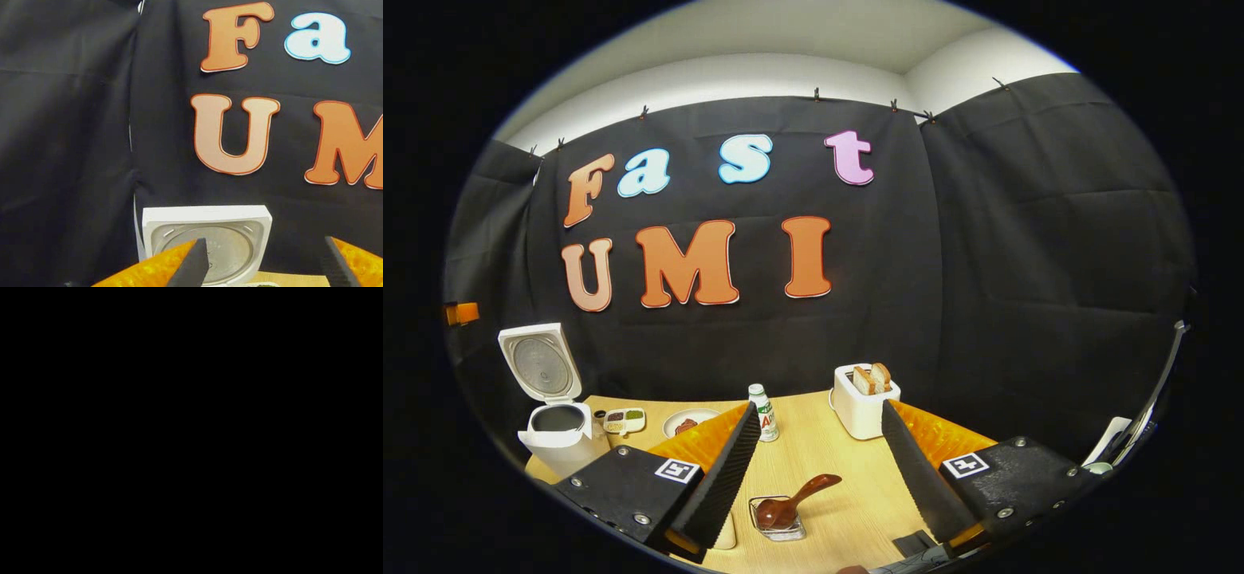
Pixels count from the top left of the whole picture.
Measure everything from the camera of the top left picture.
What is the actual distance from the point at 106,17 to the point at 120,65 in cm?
24.4

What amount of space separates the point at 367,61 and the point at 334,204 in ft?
1.959

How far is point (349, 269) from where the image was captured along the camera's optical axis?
8.4 cm

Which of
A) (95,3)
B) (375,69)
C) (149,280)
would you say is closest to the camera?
(149,280)

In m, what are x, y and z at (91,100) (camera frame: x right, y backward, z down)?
(-0.377, -0.835, -0.173)

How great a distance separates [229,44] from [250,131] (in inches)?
15.41

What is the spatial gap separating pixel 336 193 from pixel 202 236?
556mm

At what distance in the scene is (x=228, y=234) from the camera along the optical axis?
16.88 inches

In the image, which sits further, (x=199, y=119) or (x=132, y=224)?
(x=132, y=224)

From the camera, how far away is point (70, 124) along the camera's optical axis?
75.5 centimetres

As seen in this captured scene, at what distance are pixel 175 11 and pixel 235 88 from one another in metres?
0.518

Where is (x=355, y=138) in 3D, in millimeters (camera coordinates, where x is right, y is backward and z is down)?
(533, -664, -21)

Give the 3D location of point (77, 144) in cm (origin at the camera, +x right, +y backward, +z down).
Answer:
(-41.0, -78.9, 0.6)

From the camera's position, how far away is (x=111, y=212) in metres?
0.939

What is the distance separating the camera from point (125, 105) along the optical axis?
39.53 inches

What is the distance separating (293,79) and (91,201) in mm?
889

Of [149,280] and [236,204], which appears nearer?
[149,280]

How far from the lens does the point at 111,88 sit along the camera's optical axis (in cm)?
91.6

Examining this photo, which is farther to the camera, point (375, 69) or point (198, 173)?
point (198, 173)

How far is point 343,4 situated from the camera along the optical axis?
64.1 centimetres

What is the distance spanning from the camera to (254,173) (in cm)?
83.7

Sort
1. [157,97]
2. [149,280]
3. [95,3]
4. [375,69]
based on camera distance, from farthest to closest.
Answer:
[157,97], [95,3], [375,69], [149,280]

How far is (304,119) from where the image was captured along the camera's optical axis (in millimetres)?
741
